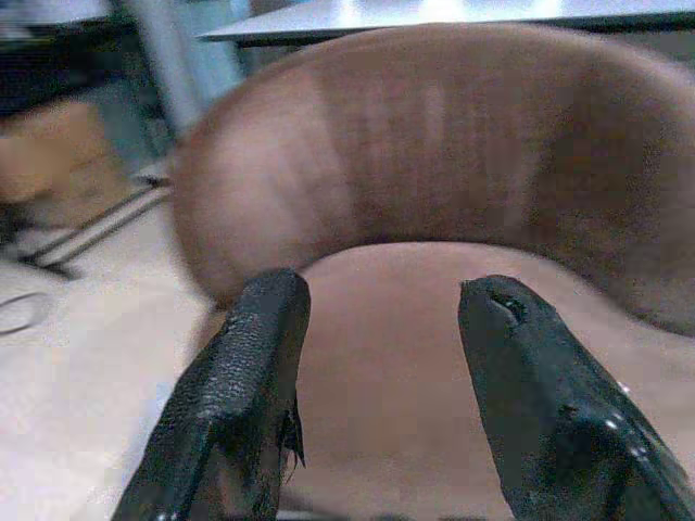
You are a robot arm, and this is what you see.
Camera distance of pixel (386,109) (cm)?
about 80.3 cm
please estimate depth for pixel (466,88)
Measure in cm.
about 77.7 cm
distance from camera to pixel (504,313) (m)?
about 0.078 m
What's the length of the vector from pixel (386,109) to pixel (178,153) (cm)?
about 37.0 cm
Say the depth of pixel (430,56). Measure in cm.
about 79.4 cm
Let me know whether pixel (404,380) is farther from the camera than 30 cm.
yes
